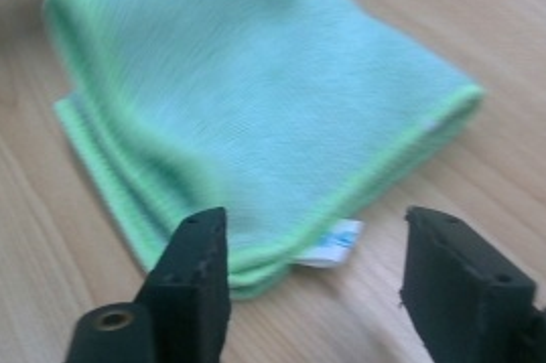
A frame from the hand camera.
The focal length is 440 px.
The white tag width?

1.1 cm.

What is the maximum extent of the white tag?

2.3 cm.

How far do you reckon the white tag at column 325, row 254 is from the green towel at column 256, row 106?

6.8 cm.

